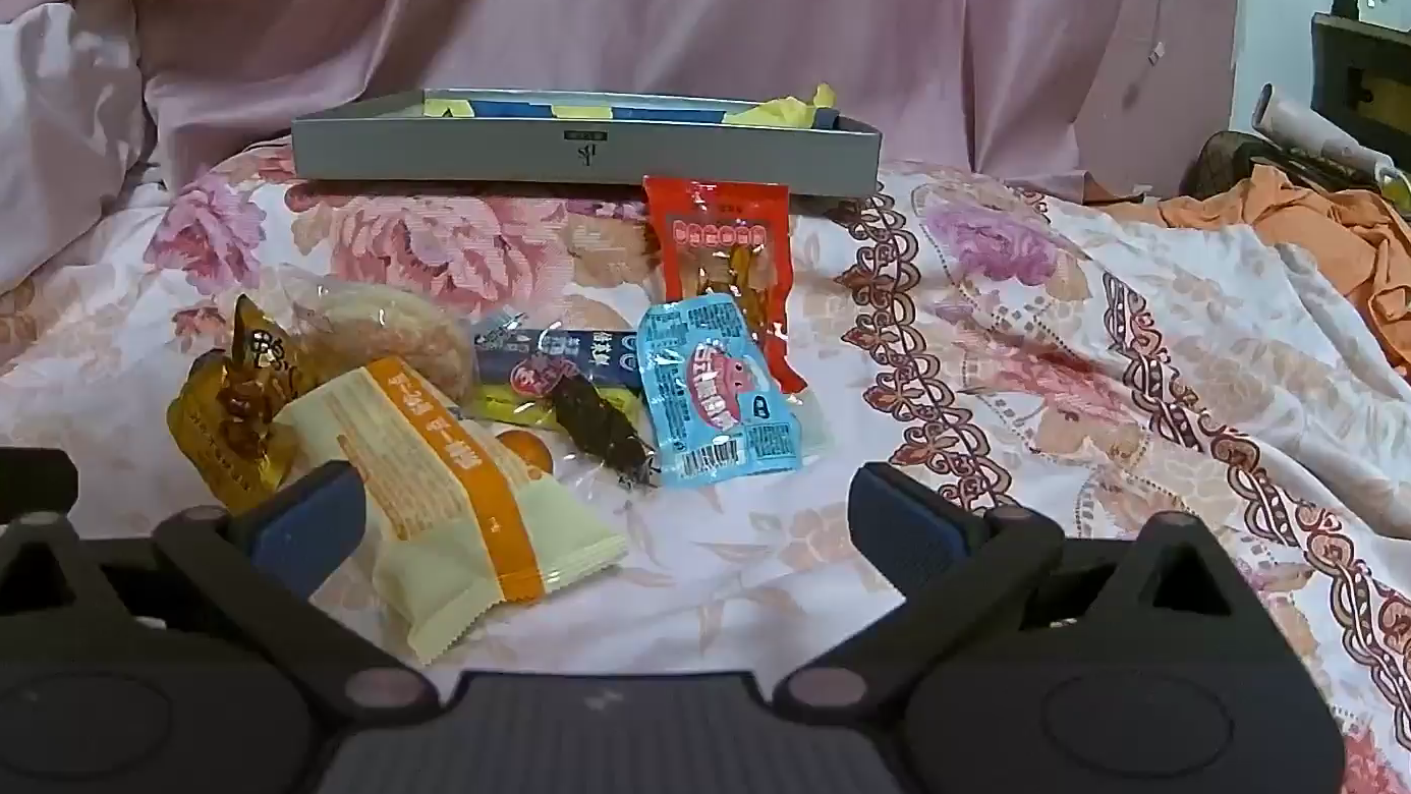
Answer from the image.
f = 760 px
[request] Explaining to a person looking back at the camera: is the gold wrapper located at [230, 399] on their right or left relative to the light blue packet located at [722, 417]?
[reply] right
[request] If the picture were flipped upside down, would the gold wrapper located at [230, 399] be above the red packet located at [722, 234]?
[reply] yes
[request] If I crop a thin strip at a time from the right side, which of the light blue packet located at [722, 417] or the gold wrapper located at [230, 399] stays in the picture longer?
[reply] the gold wrapper
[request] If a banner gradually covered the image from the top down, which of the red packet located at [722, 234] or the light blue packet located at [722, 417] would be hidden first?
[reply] the red packet
